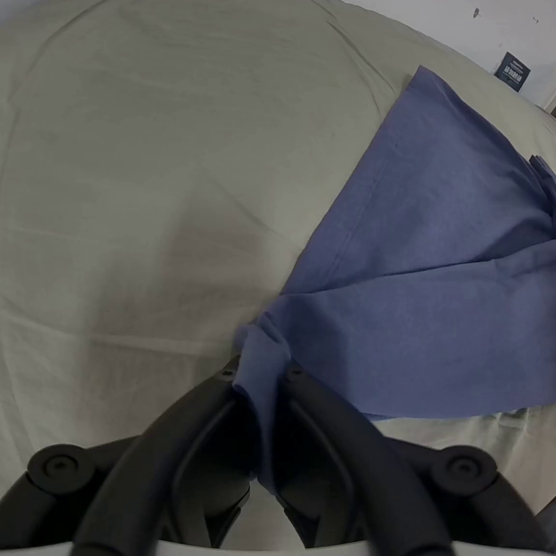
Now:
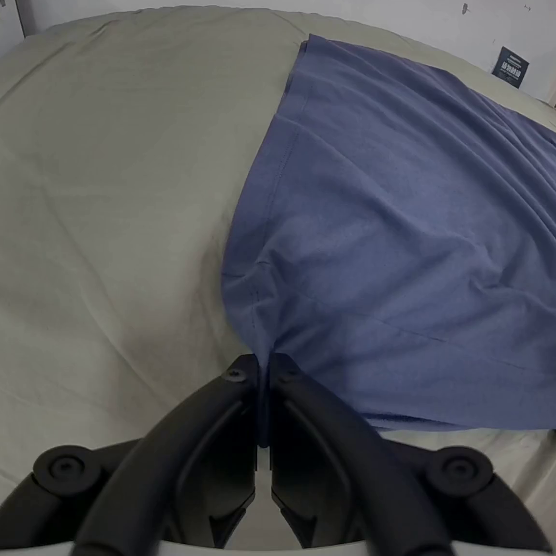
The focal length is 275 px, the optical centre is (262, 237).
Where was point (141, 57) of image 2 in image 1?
[196, 15]
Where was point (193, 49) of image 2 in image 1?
[244, 15]
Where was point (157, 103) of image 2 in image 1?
[229, 51]
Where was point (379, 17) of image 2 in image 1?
[395, 10]
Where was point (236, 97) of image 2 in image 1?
[293, 57]
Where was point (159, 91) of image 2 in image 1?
[227, 43]
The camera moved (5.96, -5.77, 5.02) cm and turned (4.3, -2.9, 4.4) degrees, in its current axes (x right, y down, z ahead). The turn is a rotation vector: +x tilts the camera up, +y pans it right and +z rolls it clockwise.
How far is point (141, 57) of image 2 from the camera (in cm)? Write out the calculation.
Match in image 1: (196, 15)
Lens distortion: too large to triangulate
Depth by eye: about 30.2 cm
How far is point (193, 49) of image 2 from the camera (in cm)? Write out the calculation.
Match in image 1: (244, 15)
Lens distortion: too large to triangulate
Depth by eye: about 32.1 cm
